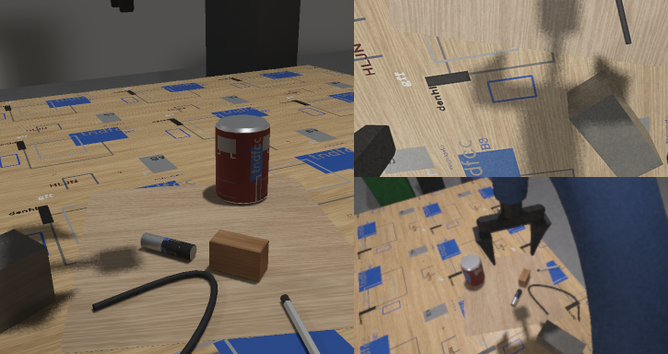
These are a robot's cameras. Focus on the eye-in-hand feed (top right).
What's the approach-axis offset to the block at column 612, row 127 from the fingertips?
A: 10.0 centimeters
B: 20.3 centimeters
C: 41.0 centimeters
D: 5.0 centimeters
B

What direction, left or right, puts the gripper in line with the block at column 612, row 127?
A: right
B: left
A

